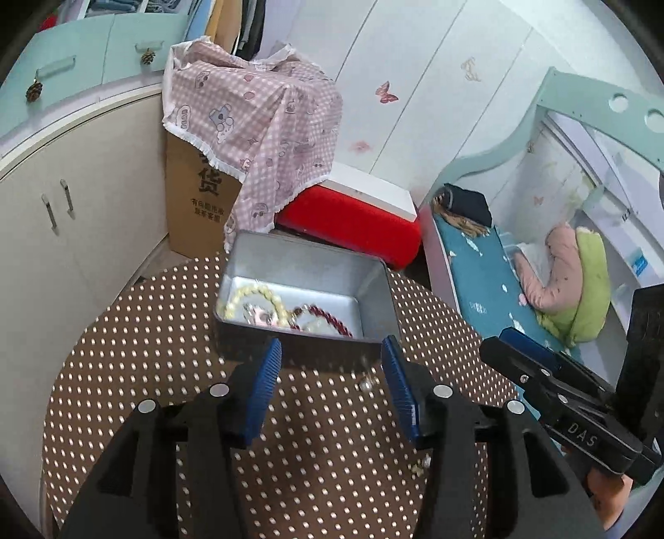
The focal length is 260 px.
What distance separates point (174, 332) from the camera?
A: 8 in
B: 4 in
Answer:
A
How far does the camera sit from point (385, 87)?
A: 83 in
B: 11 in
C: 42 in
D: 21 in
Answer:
C
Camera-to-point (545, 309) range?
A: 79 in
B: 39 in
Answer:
B
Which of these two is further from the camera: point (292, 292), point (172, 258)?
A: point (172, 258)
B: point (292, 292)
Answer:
A
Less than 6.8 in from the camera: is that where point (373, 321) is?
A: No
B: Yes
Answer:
A
